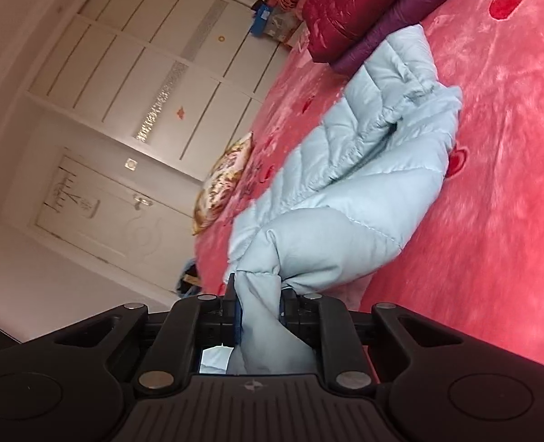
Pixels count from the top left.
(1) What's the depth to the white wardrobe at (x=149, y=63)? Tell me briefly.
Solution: The white wardrobe at (x=149, y=63) lies at roughly 244.0cm from the camera.
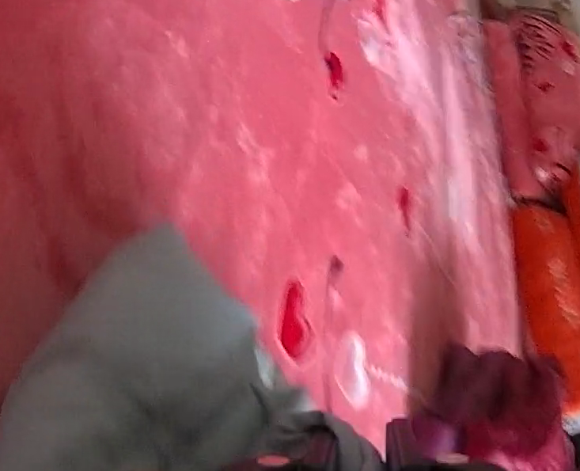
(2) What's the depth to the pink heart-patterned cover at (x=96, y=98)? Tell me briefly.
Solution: The pink heart-patterned cover at (x=96, y=98) lies at roughly 23.0cm from the camera.
